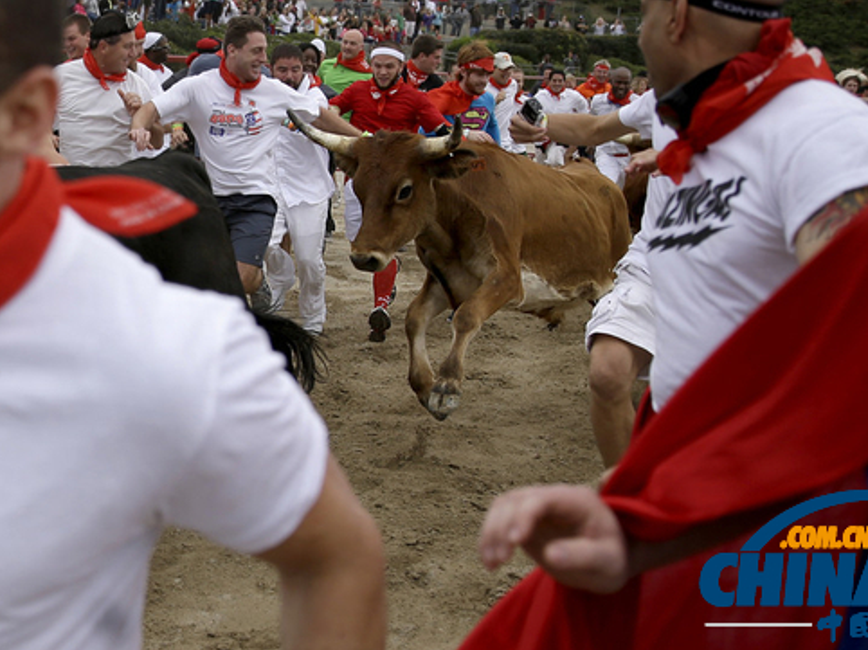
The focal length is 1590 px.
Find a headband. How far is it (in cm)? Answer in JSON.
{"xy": [712, 0], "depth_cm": 260.4}
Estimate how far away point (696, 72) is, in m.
2.63
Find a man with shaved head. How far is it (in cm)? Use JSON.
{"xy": [732, 155], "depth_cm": 244.7}
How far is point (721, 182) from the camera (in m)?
2.45
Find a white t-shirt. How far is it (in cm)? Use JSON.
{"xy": [753, 215], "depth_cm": 236.7}
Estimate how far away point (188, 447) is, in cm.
153.8
